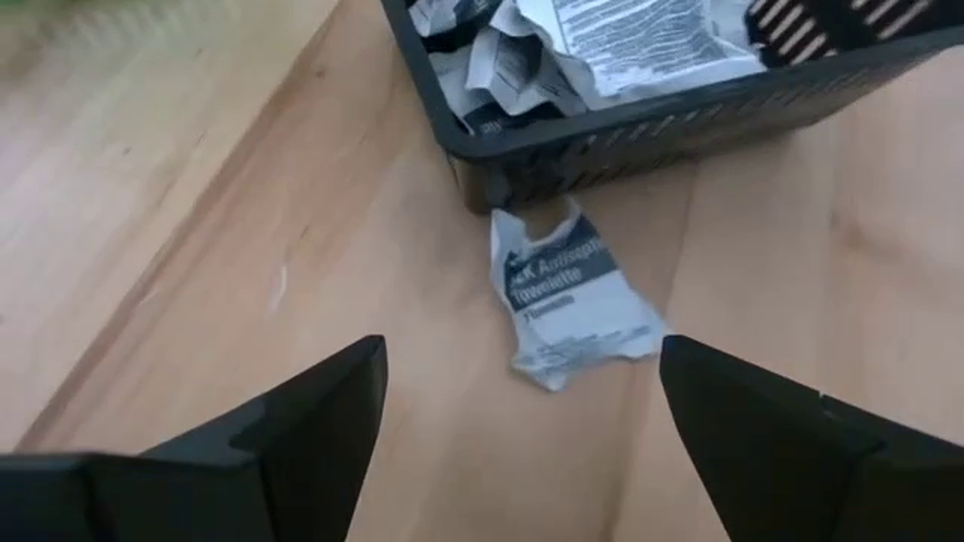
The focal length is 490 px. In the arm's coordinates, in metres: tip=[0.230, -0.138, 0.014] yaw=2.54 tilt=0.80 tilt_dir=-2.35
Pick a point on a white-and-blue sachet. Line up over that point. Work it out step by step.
White-and-blue sachet: pixel (573, 294)
Going straight down, the gripper lands at: (511, 381)
Error right in the picture ~ 0.016 m
Error up in the picture ~ 0.022 m
Picture right, in the arm's axes = (cos(yaw), sin(yaw)) = (cos(2.54), sin(2.54)) = (-0.824, 0.566)
Picture up, in the arm's axes = (-sin(yaw), cos(yaw)) = (-0.566, -0.824)
Move = error right * picture right + error up * picture up = 0.016 * (-0.824, 0.566) + 0.022 * (-0.566, -0.824) = (-0.026, -0.009) m
Goal = tip + move = (0.230, -0.138) + (-0.026, -0.009) = (0.204, -0.147) m
Distance to move = sqrt((-0.026)**2 + (-0.009)**2) = 0.028 m
Lined up before moving (within 0.02 m)? 0.028 >= 0.02, so no
